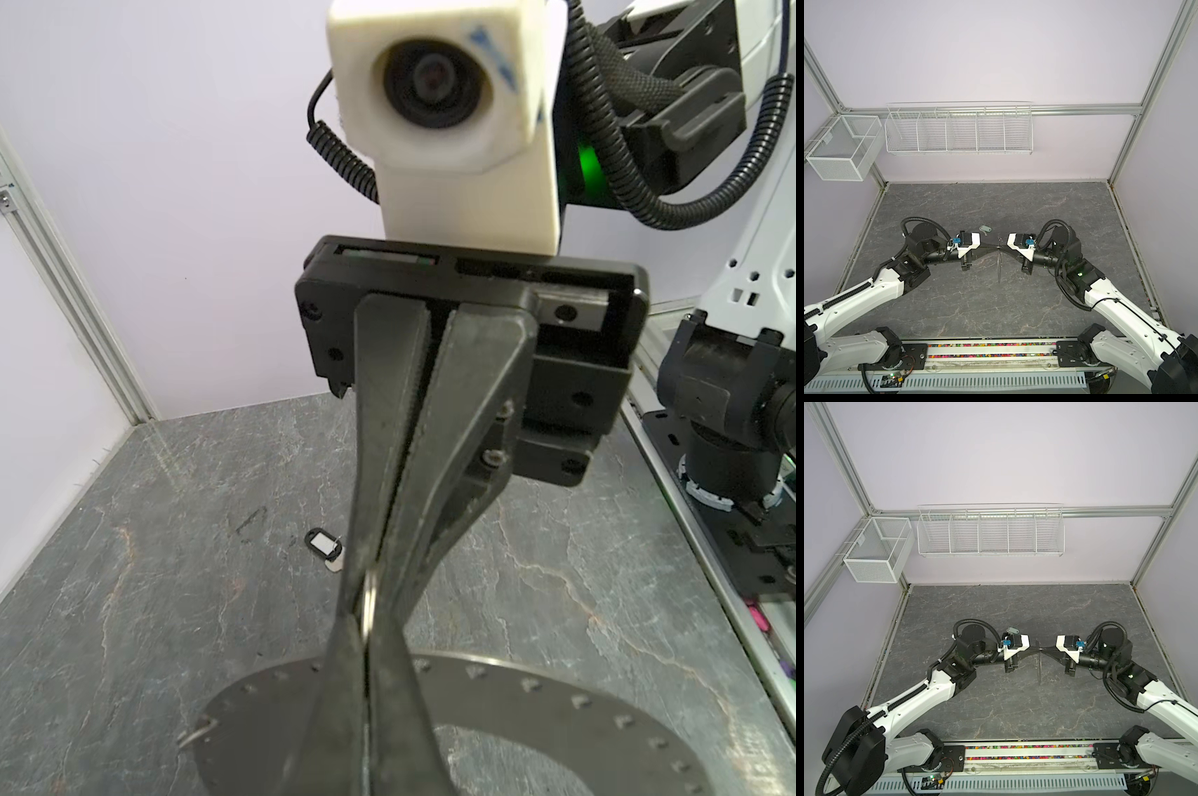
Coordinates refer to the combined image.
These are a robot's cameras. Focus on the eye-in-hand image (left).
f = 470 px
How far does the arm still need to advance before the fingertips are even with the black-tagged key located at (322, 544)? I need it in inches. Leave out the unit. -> 11.8
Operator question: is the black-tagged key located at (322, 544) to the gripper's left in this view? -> Yes
